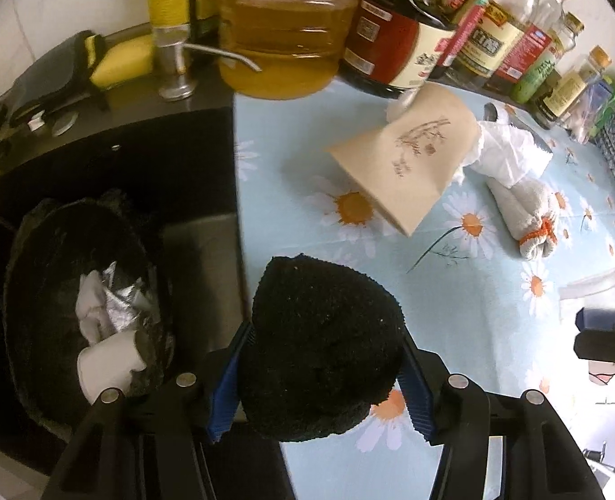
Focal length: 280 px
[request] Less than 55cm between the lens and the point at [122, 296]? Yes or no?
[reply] yes
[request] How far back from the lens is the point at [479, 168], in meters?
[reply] 0.206
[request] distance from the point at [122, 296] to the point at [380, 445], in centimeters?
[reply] 28.4
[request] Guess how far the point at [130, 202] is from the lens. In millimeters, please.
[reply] 237
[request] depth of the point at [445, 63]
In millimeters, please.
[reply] 244
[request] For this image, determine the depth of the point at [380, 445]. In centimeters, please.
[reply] 14.0
